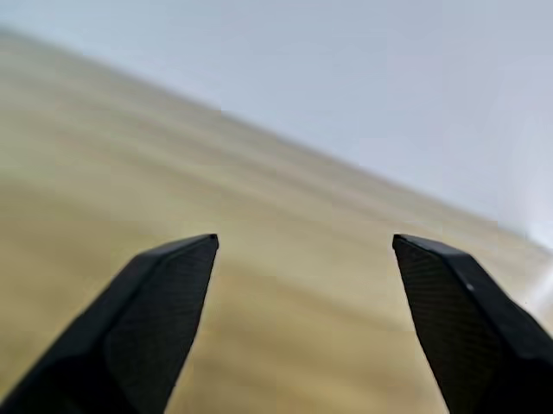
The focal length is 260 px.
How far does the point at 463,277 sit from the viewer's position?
62mm

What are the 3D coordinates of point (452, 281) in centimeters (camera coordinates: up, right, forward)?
(-1.4, 4.1, 6.4)

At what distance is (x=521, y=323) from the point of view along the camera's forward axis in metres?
0.05

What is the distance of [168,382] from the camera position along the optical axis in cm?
6.8

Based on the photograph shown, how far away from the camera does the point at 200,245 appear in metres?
0.09

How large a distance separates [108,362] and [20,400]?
0.01m

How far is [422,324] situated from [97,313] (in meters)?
0.08

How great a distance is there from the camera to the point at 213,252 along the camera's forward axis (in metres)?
0.10

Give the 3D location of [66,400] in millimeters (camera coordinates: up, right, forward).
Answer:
(-30, -36, 44)

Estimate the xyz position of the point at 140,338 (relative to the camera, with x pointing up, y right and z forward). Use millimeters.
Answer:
(-25, -31, 57)

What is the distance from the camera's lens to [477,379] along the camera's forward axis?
5.5cm

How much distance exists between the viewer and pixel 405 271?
0.296 feet

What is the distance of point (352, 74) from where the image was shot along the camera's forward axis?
42.9 cm

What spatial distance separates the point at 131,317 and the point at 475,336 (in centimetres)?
7.3

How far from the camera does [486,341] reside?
0.175ft

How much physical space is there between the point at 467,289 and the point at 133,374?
75 millimetres
